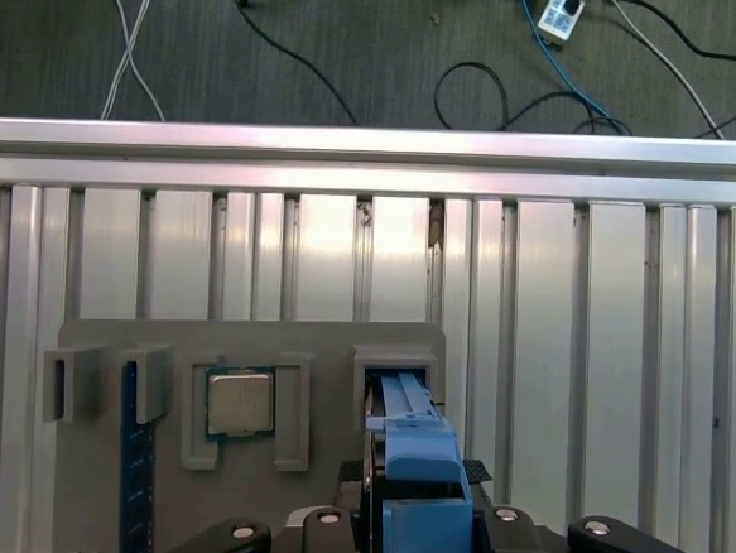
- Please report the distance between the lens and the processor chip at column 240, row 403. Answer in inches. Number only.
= 10.0
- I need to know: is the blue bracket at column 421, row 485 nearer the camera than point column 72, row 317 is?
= yes
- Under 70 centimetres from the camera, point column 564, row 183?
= yes
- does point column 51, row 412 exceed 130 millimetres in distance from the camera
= yes
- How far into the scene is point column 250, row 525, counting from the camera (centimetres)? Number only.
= 10.7
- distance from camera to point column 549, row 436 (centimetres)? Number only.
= 27.0
